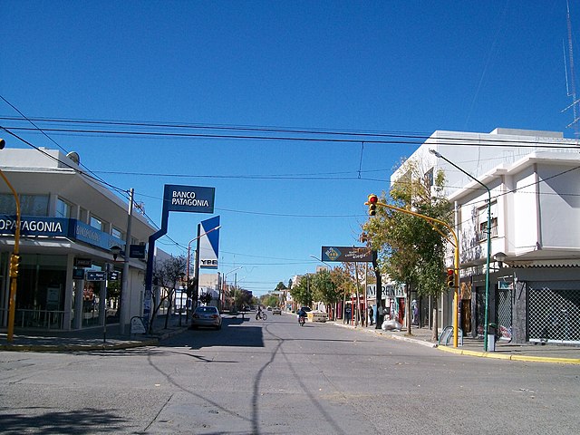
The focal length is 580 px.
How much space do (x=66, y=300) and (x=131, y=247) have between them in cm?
414

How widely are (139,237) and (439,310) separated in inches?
962

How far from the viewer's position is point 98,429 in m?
8.42

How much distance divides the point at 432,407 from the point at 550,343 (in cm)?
2072

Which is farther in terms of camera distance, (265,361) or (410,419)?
(265,361)

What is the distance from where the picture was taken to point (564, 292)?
2894cm

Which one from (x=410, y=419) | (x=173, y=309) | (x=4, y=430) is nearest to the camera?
(x=4, y=430)

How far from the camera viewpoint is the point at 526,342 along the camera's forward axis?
96.4ft

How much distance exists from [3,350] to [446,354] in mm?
17497

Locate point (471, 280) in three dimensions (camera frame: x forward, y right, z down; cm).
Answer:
(3472, 1082, 375)

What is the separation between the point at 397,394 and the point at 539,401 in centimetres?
291

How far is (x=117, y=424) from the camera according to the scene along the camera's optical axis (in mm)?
8766

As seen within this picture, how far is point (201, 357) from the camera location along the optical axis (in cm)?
2005

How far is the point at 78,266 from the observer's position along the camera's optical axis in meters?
27.3

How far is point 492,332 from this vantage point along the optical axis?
31531 millimetres

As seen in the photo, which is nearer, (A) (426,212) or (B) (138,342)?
(B) (138,342)

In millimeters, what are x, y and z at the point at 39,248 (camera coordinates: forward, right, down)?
(27453, -11803, 1473)

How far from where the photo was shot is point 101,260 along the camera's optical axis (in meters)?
33.8

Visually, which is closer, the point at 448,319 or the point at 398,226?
the point at 398,226

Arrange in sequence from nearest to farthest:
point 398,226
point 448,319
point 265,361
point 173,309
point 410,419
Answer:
1. point 410,419
2. point 265,361
3. point 398,226
4. point 448,319
5. point 173,309

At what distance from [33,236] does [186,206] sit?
7.65 metres

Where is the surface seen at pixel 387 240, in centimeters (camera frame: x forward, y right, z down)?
(3312, 554, 131)

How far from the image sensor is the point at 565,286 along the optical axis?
28.9 m
